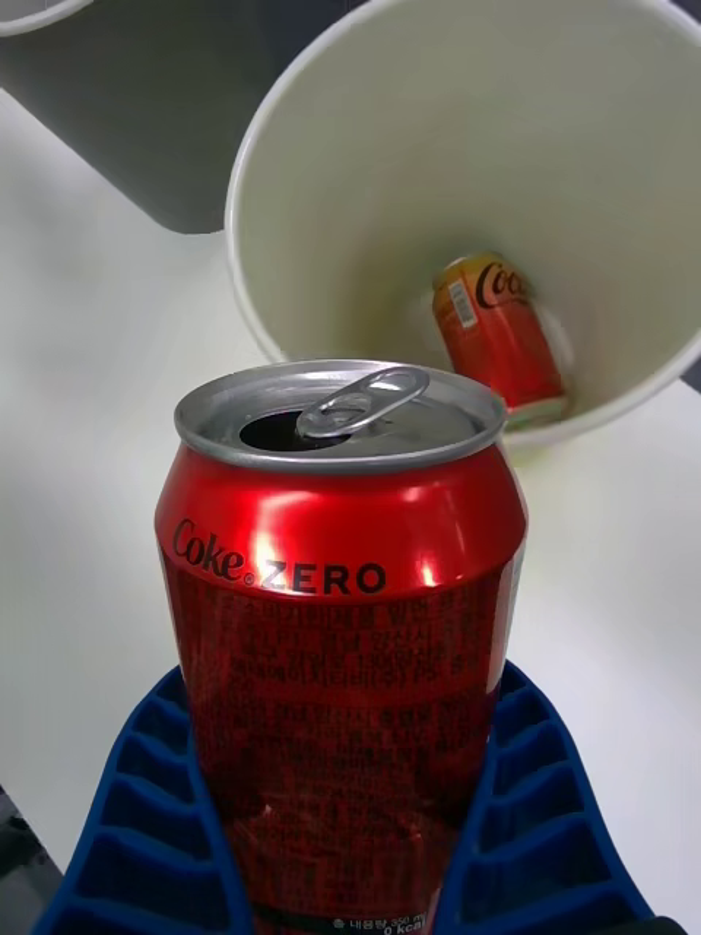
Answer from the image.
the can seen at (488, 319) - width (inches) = 2.5
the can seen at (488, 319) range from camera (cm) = 38.0
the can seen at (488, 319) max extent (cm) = 12.0
